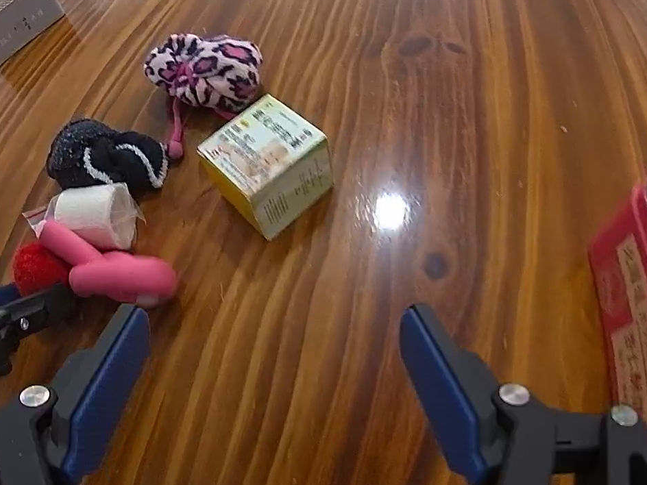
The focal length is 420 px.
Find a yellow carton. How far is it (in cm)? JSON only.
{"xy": [268, 160], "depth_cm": 19.9}
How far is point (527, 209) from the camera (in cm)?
20.5
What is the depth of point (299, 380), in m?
0.185
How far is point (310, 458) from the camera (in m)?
0.164
